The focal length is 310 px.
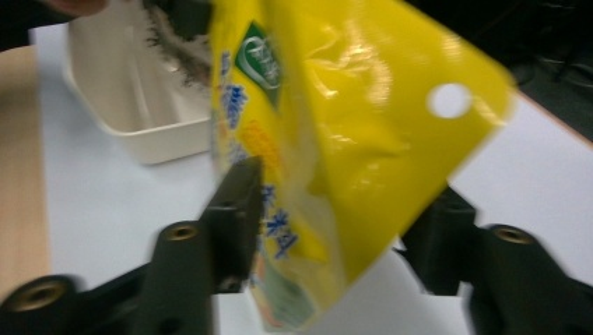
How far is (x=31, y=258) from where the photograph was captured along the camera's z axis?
0.762 ft

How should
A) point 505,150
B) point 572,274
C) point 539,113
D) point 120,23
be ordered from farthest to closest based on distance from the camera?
point 539,113
point 505,150
point 120,23
point 572,274

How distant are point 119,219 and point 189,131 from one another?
0.291ft

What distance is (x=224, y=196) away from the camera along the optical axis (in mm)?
76

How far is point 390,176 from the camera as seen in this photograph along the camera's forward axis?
73 mm

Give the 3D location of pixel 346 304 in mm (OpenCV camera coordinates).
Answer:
(35, 97, 211)

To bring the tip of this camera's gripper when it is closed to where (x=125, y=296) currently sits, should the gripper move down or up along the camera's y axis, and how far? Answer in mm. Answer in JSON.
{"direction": "down", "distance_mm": 19}

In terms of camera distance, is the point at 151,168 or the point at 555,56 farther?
the point at 555,56

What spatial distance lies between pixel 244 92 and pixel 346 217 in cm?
5.7

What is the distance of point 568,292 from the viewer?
53 mm

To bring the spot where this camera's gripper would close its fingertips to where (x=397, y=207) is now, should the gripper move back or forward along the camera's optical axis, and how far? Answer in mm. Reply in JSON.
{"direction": "back", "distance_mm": 38}

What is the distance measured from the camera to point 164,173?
0.870 feet

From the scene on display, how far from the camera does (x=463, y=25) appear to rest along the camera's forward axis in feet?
4.214

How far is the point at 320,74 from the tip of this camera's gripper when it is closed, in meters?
0.048

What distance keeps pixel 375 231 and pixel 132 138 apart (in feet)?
0.694

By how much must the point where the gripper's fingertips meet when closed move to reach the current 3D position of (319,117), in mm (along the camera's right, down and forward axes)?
(-3, -19, -38)

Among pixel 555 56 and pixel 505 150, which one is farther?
pixel 555 56

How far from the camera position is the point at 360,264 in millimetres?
80

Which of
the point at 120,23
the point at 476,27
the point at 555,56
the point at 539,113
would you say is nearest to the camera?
the point at 120,23

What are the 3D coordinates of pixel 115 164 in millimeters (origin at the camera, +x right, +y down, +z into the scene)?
(-160, -3, 268)

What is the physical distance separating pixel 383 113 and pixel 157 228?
21.7 centimetres

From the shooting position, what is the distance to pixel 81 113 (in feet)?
0.985

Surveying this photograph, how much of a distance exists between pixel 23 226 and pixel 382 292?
0.290 meters

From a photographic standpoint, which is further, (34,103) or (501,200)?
(34,103)

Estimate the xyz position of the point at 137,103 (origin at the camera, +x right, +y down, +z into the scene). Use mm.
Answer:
(-157, -63, 301)

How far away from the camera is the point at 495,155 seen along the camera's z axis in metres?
0.305
